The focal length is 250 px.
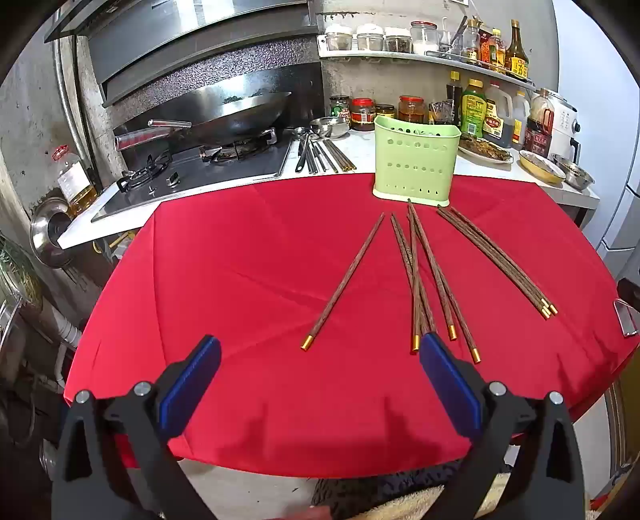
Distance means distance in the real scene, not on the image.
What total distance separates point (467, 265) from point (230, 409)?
0.332m

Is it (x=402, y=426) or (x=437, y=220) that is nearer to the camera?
(x=402, y=426)

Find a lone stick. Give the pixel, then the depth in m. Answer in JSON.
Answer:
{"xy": [344, 282], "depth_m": 0.291}

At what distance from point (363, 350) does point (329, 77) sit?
2.803ft

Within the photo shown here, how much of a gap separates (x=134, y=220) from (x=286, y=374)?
1.967 ft

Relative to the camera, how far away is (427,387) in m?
0.199

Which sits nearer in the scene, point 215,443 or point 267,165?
point 215,443

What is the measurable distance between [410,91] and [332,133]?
36.7cm

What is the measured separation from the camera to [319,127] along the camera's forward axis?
2.191 ft

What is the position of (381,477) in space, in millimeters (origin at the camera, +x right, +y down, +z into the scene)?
(53, 178, 150)

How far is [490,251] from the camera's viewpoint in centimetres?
30.1

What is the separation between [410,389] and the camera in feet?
0.656

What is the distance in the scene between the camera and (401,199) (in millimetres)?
406

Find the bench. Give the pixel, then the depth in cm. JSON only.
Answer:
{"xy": [224, 256], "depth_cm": 35.0}

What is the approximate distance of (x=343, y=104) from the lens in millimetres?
687

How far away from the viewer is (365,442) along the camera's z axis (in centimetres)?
17.2

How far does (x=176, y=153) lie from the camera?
0.833m

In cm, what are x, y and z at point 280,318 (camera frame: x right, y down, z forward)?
(-4.4, 5.4, 26.9)

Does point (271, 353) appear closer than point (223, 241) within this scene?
Yes
